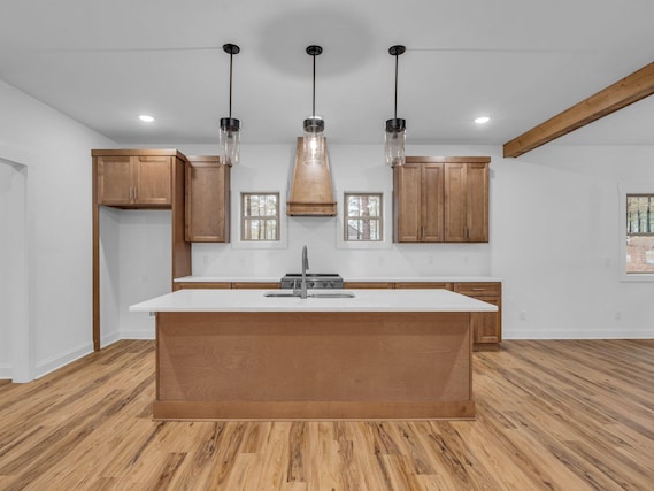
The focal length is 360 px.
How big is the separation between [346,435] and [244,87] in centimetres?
301

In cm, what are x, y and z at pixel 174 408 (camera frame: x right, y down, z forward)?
(-112, 119, 261)

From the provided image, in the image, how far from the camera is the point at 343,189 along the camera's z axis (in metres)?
5.15

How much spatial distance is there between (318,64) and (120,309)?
421 centimetres

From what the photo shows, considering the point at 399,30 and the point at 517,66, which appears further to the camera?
the point at 517,66

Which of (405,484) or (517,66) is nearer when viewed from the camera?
(405,484)

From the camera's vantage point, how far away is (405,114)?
158 inches

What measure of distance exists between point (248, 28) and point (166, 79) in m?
1.15

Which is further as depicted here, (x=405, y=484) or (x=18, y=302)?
(x=18, y=302)

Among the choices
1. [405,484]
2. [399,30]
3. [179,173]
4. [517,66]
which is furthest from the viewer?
[179,173]

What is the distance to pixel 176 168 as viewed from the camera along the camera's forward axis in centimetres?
440

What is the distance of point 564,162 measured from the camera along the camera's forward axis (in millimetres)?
5306

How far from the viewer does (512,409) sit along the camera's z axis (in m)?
2.91

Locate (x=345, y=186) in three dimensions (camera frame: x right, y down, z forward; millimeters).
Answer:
(253, -830, 5154)

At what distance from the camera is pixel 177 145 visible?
199 inches

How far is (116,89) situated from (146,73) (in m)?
0.51

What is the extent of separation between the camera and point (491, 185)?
206 inches

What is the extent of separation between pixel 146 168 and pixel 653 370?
19.7ft

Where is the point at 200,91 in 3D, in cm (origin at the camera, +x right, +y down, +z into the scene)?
(-120, -145, 339)

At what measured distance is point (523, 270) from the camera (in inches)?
207

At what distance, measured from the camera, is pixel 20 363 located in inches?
131

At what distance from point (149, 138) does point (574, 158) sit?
5926 mm

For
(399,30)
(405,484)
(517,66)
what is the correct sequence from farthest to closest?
(517,66)
(399,30)
(405,484)
